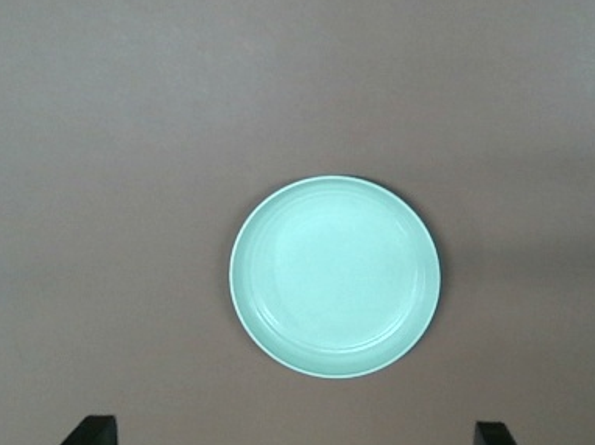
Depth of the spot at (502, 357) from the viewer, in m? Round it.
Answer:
The depth is 0.59 meters.
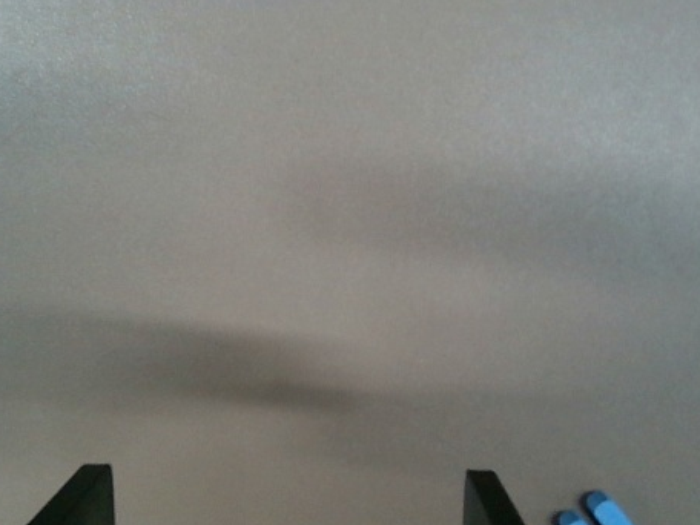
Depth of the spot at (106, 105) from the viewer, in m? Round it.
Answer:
The depth is 0.20 meters.
